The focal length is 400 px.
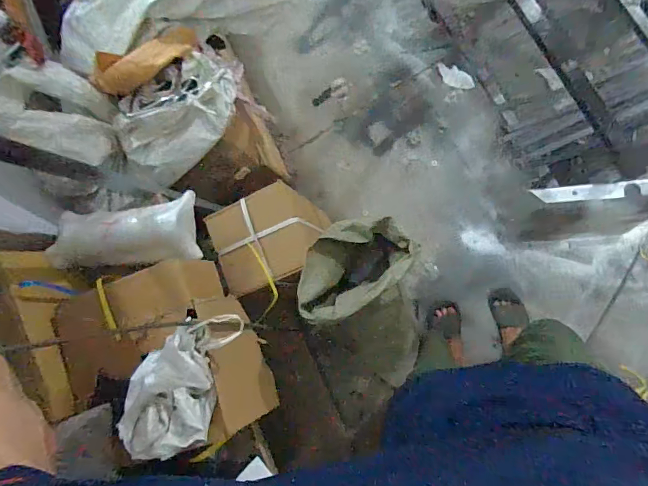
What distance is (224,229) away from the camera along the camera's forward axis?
1023mm

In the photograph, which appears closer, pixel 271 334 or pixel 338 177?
pixel 271 334

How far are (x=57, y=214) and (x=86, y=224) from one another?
0.084m

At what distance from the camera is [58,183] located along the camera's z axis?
98.0 cm

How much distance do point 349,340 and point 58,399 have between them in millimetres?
662

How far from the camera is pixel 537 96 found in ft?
4.326

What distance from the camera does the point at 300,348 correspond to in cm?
95.2

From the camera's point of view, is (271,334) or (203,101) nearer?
(271,334)

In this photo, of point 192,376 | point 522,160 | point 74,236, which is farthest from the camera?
point 522,160

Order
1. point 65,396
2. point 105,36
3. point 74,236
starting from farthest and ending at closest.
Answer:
point 105,36
point 74,236
point 65,396

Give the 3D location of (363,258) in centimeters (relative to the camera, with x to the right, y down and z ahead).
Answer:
(9.8, 3.9, 98.5)

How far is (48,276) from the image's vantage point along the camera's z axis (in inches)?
38.85

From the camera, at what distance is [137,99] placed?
3.835ft

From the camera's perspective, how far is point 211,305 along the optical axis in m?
0.823

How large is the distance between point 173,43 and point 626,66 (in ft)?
4.737

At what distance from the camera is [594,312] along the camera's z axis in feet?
4.348

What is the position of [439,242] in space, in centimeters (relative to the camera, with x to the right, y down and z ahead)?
(42.7, -0.1, 148.4)

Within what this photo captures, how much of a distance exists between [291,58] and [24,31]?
918mm

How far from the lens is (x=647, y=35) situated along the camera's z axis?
4.211 feet

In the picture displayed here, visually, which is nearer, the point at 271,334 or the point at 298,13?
the point at 271,334

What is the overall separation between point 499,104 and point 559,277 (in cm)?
61.3

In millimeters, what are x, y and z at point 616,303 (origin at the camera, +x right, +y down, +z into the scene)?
(955, 199, 1312)

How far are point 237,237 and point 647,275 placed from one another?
1.283 metres
